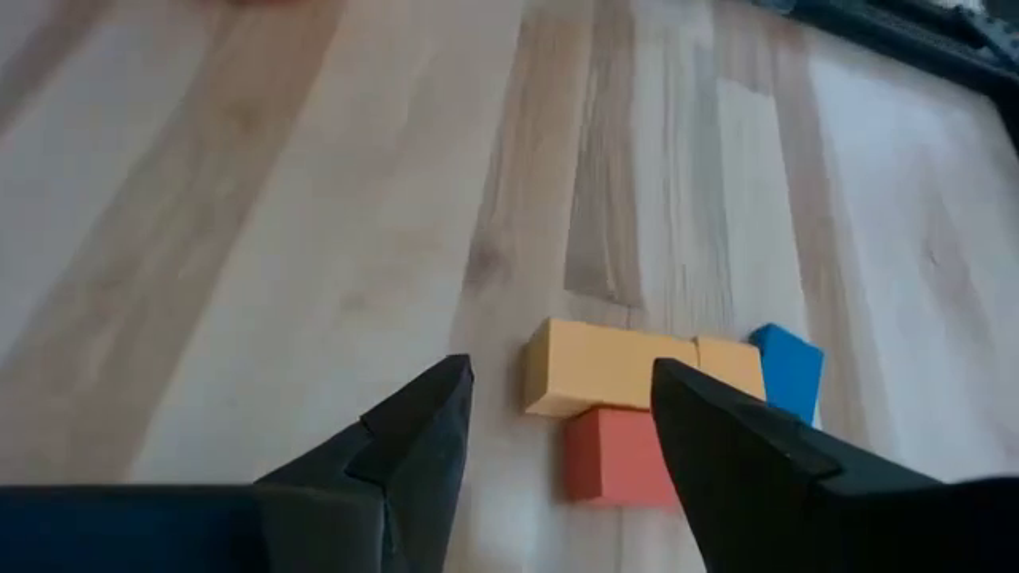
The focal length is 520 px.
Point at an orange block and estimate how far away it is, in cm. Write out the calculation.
Position in the image: (726, 358)
Endpoints: (696, 347), (761, 374)
Apparent span = sqrt((761 - 696)^2 + (374 - 347)^2) = 70 px
Real span: about 2.8 cm
Distance from the camera = focal length * real span / apparent span = 520 * 2.8 / 70 = 20.8 cm
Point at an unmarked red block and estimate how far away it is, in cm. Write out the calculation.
Position in the image: (616, 475)
Endpoints: (620, 409), (620, 505)
Apparent span = 505 - 409 = 96 px
Real span: about 3.1 cm
Distance from the camera = focal length * real span / apparent span = 520 * 3.1 / 96 = 16.8 cm
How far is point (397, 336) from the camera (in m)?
0.20
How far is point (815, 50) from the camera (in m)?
0.38
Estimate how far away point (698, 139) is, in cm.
29.7
